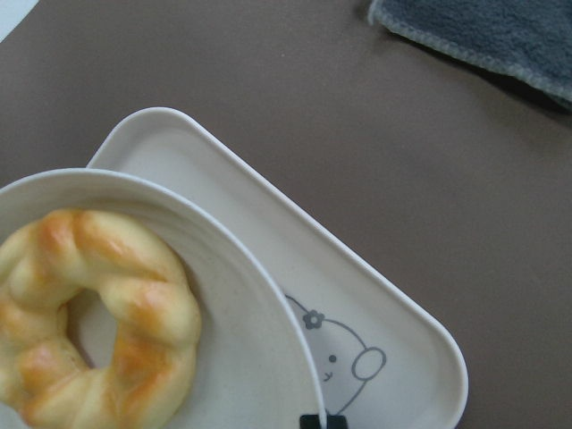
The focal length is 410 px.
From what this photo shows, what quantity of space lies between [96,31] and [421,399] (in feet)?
0.873

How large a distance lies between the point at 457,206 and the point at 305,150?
0.258ft

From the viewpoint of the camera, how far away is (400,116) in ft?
0.662

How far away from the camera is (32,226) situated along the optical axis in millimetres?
176

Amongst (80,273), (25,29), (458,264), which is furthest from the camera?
(25,29)

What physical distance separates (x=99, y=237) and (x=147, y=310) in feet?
0.117

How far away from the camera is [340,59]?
21.0 cm

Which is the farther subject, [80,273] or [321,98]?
[321,98]

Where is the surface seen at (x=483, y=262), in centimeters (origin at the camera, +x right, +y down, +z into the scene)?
(9.1, 2.3, 19.1)

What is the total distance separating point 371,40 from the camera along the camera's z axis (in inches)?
8.12

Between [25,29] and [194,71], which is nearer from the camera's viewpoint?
[194,71]

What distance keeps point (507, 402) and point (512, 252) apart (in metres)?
0.068

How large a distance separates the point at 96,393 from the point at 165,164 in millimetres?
117

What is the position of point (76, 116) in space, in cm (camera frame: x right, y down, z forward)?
(-12.5, -5.7, 24.4)

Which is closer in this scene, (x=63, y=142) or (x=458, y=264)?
(x=458, y=264)

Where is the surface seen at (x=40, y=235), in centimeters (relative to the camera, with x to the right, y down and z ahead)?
(-10.2, 0.9, 17.0)

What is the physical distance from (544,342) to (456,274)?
0.047m

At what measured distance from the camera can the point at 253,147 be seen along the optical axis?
219 millimetres

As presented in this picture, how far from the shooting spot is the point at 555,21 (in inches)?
7.14

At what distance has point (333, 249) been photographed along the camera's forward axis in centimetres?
20.4

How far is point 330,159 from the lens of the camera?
0.687ft

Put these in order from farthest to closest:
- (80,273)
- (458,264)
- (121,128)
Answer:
(121,128), (458,264), (80,273)

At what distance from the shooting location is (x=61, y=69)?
0.248 meters
